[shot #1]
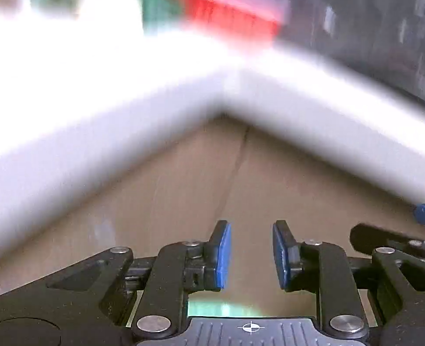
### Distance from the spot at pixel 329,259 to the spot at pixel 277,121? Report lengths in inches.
9.3

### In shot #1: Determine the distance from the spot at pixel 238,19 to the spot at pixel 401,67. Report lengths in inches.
9.0

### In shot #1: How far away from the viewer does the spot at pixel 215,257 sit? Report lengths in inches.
4.0

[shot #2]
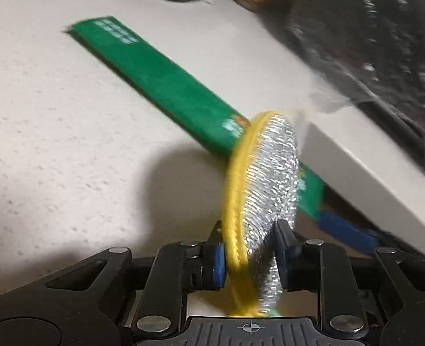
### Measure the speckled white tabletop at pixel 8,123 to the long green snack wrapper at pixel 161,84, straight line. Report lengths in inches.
4.5

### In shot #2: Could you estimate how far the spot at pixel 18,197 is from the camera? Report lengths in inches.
5.5

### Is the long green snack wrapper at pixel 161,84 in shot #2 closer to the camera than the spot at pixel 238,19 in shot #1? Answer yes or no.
yes

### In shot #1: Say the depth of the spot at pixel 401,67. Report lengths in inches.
14.5

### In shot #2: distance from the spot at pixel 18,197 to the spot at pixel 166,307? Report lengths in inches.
4.4

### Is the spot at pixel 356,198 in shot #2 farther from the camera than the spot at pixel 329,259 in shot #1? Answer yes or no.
yes

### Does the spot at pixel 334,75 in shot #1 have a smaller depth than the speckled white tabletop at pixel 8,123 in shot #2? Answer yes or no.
no

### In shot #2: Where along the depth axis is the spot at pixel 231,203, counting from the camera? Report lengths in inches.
4.9

